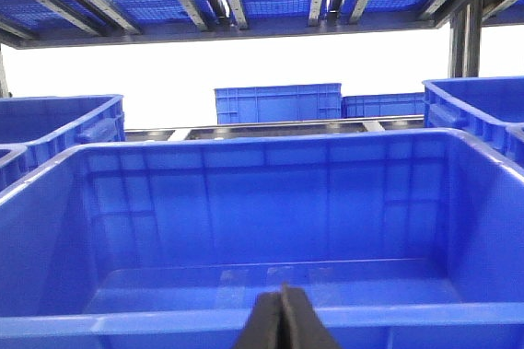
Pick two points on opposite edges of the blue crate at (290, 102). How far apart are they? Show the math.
Actual size ≈ 42.4 cm
Edge pixels: (216, 106), (340, 101)
Apparent size = sqrt((340 - 216)^2 + (106 - 101)^2) = 124 px
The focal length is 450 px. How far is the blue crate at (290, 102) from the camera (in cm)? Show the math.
Depth = focal length * actual size / apparent size = 450 * 42.4 / 124 = 153.9 cm
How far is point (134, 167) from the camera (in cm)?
51.1
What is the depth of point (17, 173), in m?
0.484
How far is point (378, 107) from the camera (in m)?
1.887
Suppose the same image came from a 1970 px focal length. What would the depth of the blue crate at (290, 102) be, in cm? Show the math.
Depth = focal length * actual size / apparent size = 1970 * 42.4 / 124 = 673.6 cm
